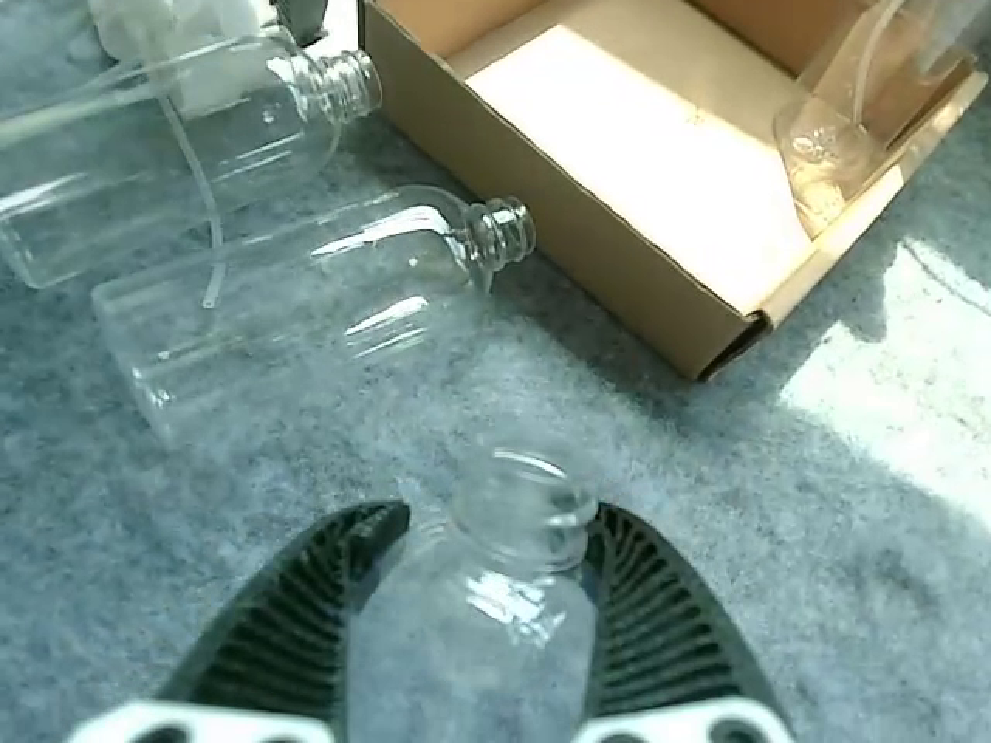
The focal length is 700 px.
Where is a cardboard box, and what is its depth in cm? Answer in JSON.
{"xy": [621, 115], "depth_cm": 25.9}
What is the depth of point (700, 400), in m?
0.21
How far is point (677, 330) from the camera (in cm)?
20.0
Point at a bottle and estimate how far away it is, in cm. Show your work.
Pixel: (363, 282)
Endpoints: (122, 370), (534, 233)
Size in pixels = √((534 − 122)² + (370 − 233)²) = 434 px
True size ≈ 11.8 cm
Depth = focal length × true size / size in pixels = 700 × 11.8 / 434 = 19.0 cm
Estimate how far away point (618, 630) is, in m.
0.09
